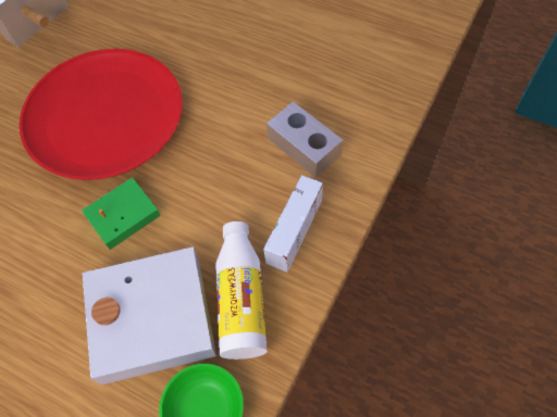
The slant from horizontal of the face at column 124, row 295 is 0 degrees.
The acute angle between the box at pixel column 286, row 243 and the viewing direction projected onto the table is 29 degrees.
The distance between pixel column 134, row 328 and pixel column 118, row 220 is 143 mm.
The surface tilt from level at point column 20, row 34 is 90 degrees.
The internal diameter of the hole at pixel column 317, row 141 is 24 mm.
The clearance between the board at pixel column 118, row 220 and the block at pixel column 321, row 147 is 172 mm.
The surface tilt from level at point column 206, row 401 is 0 degrees.
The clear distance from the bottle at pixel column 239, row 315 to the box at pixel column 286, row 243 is 7 mm.
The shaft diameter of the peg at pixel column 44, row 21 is 15 mm.
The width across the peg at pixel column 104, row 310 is 29 mm.
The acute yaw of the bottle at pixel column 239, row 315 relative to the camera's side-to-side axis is 85 degrees.
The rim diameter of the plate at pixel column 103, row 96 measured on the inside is 209 mm.
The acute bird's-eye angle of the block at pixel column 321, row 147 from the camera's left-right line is 45 degrees.
